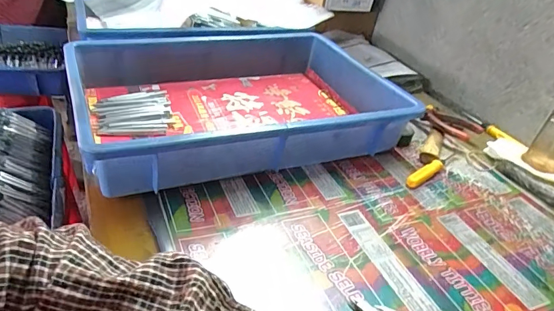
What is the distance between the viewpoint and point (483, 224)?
1.611 ft

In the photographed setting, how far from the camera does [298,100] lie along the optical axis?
2.189 feet

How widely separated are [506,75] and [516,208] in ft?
0.763

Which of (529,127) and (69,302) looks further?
(529,127)

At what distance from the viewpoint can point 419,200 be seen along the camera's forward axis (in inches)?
19.97

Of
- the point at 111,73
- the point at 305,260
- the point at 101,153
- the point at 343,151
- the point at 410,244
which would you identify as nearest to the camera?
the point at 101,153

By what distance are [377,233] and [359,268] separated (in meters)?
0.058

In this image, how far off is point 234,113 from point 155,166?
22.0 cm

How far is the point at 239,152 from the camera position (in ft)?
1.433

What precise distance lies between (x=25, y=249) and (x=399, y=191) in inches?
16.40

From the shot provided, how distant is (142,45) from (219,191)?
283mm

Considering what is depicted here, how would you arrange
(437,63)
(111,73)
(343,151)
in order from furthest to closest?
(437,63), (111,73), (343,151)

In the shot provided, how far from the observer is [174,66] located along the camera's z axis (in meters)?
0.632

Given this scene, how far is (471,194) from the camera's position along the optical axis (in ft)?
1.756

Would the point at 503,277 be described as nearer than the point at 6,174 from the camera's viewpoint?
Yes

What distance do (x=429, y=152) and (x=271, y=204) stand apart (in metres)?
0.251

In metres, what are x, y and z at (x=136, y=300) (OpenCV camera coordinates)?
(-0.090, 0.092, 0.245)

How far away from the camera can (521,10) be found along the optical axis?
2.017 ft

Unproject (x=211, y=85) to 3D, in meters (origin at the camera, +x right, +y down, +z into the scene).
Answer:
(-0.111, -0.117, 0.657)

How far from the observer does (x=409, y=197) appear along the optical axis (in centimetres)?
51.0

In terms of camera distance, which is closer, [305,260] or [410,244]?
[305,260]

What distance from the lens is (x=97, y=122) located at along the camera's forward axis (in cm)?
51.1

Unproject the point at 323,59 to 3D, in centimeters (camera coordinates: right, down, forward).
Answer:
(7.8, -16.8, 70.3)
